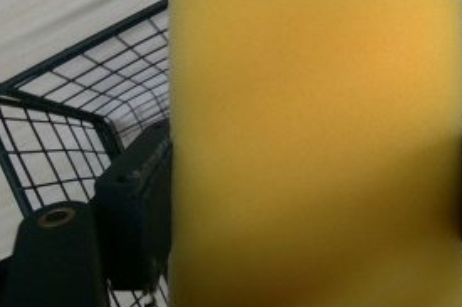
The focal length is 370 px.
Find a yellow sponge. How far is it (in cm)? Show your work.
Position in the image: (316, 51)
Opposite edges: (172, 135), (461, 135)
Apparent span = 461 - 172 = 289 px
Actual span: about 6.4 cm
Depth = focal length * actual span / apparent span = 370 * 6.4 / 289 = 8.2 cm
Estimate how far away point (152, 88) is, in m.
0.193
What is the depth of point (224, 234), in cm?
7.8
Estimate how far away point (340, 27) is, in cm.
7.8
